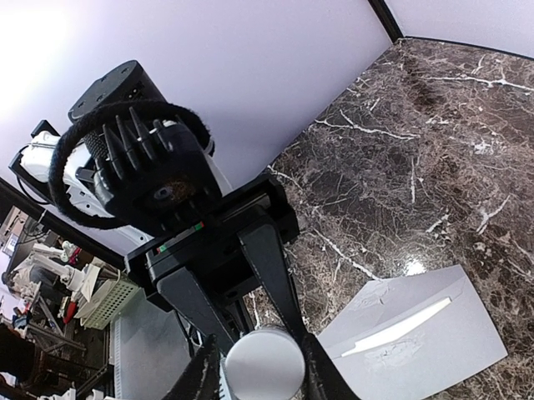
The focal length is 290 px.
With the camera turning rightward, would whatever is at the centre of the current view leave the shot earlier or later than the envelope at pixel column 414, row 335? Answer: earlier
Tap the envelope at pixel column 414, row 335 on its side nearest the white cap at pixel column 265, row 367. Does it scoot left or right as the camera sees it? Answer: right
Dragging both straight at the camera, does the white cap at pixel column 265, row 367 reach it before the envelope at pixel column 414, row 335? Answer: yes
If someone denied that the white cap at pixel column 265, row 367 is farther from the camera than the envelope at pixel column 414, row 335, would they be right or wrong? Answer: right
